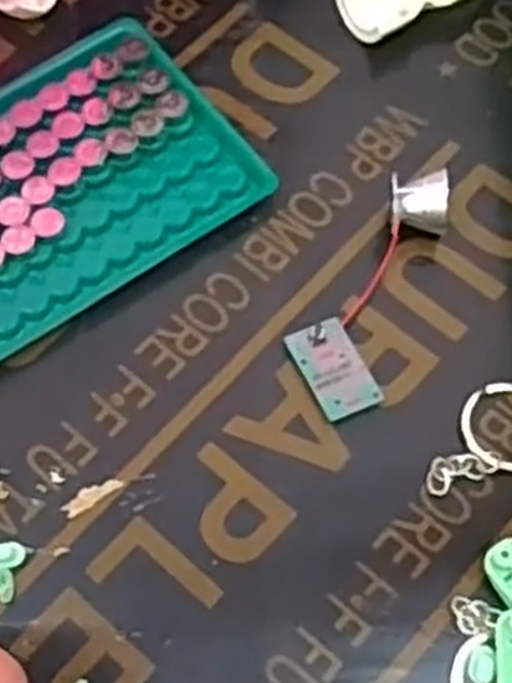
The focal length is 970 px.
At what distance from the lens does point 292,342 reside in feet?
1.034

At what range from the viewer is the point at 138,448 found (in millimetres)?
301

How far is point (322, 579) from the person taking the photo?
0.929 feet

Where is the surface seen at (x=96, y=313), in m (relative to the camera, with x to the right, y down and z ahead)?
(-0.053, -0.009, 0.323)

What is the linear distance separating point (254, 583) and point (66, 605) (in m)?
0.056

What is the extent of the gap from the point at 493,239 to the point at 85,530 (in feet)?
0.554

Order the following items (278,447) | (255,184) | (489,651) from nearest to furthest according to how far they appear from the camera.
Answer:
1. (489,651)
2. (278,447)
3. (255,184)

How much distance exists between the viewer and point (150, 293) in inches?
12.89

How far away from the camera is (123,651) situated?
10.67 inches

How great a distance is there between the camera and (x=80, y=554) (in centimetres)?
28.4

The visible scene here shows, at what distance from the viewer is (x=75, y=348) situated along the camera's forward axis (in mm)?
318

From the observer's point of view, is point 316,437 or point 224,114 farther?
point 224,114

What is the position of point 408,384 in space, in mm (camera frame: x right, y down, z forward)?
(48, 14, 314)

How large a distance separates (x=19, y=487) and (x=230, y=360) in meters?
0.079

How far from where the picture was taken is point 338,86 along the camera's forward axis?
14.63 inches

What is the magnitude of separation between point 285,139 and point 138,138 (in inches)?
2.06

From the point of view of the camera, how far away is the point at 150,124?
13.74 inches

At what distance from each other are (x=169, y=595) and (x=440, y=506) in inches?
3.41

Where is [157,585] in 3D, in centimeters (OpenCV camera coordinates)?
(-2.9, 7.3, 28.1)

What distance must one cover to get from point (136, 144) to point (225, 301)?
6.6 cm

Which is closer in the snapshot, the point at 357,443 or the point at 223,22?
the point at 357,443

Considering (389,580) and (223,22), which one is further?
(223,22)

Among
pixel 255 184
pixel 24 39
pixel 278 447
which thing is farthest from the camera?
pixel 24 39
